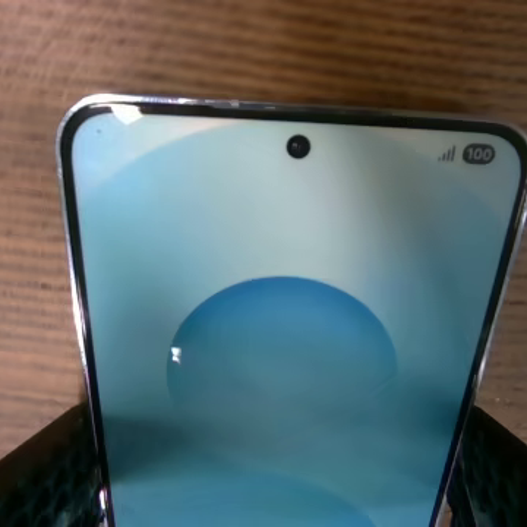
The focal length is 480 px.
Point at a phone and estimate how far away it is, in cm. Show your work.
Pixel: (293, 233)
Endpoints: (75, 311), (496, 311)
Span in the image = 496 - 75 = 421 px
Actual span ≈ 6.8 cm
Depth = focal length × actual span / span in the image = 480 × 6.8 / 421 = 7.8 cm
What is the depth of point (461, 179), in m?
0.069
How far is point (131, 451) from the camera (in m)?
0.085
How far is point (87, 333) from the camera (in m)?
0.077
